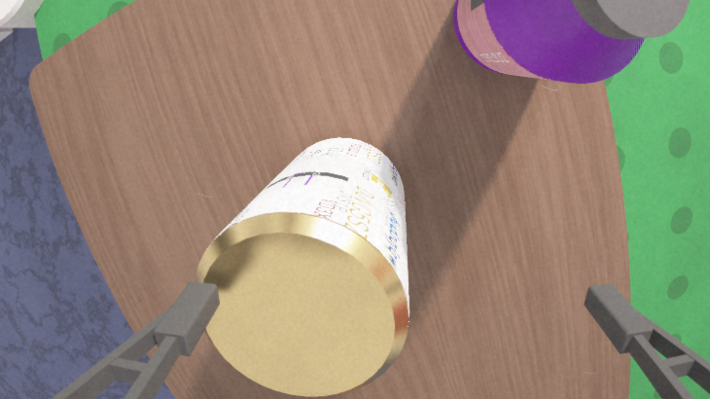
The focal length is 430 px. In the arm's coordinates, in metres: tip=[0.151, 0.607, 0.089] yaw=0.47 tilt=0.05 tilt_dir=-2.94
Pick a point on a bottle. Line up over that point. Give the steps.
Bottle: pixel (569, 8)
Going straight down, the gripper lands at: (403, 179)
Error right in the image ≈ 0.039 m
Error up in the image ≈ 0.079 m
Image right, in the arm's axes = (cos(yaw), sin(yaw)) = (cos(0.47), sin(0.47)) = (0.892, 0.453)
Image up, in the arm's axes = (-sin(yaw), cos(yaw)) = (-0.453, 0.892)
Move = error right × image right + error up × image up = 0.039 × (0.892, 0.453) + 0.079 × (-0.453, 0.892) = (-0.001, 0.088) m
New position = tip + move = (0.151, 0.607) + (-0.001, 0.088) = (0.150, 0.695) m
Distance to move = √((-0.001)² + 0.088²) = 0.088 m
Lined up to begin with (within 0.02 m)? 0.088 ≥ 0.02, so no
